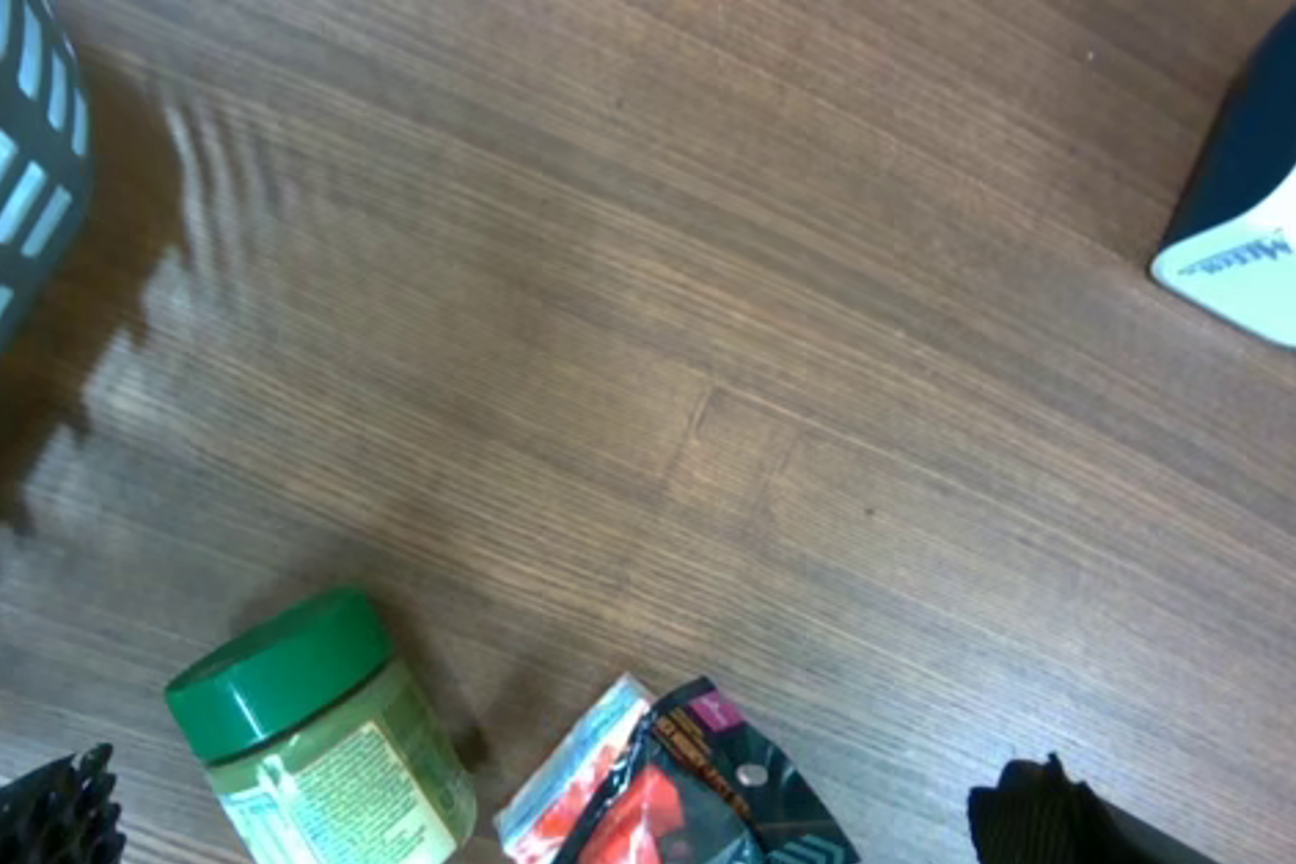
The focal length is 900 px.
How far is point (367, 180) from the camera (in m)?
0.301
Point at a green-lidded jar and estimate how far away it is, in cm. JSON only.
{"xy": [301, 711], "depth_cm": 24.4}
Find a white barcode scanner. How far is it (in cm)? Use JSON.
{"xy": [1291, 251], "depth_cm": 30.0}
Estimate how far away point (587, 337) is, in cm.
31.6
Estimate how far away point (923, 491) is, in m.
0.340
